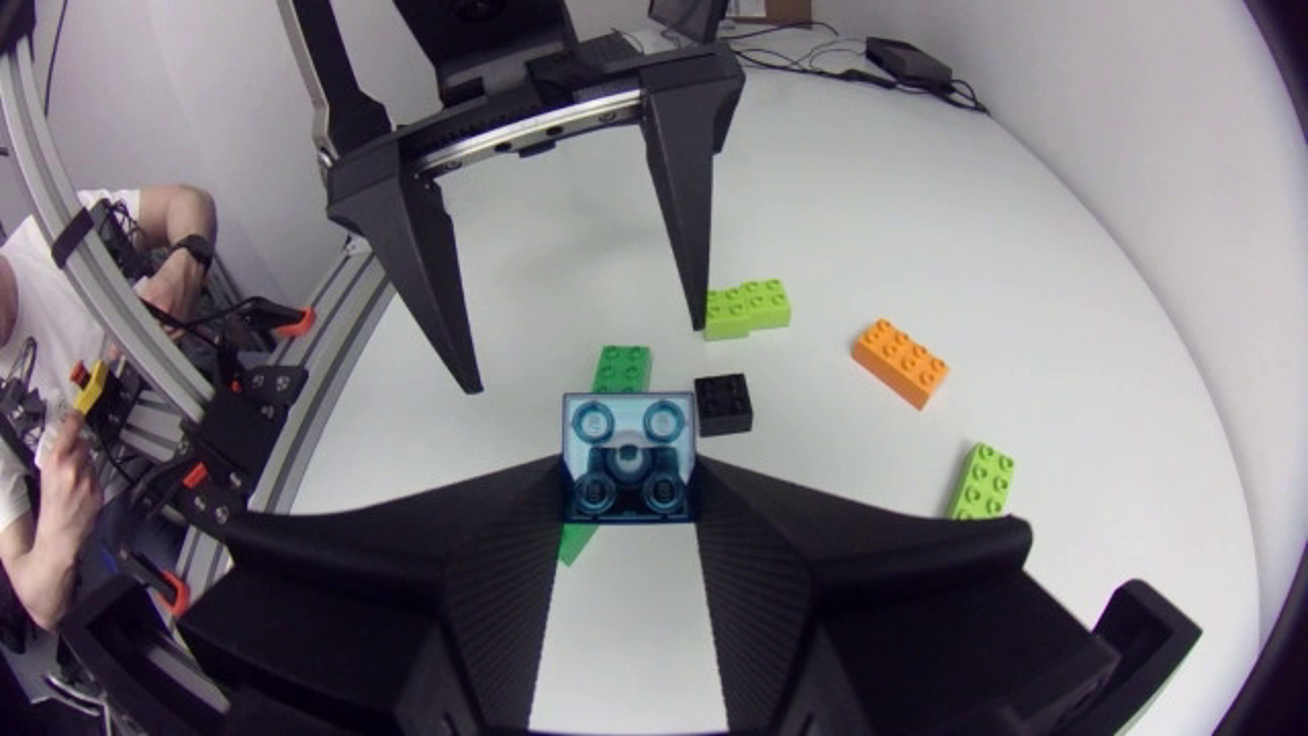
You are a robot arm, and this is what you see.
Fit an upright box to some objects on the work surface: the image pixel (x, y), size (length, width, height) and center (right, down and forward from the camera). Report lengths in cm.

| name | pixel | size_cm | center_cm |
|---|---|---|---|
| orange toy brick | [906, 366] | [6.1, 3.3, 2.3] | [16.5, 0.0, 28.2] |
| green toy brick | [769, 305] | [3.1, 2.8, 2.3] | [8.0, -4.3, 32.8] |

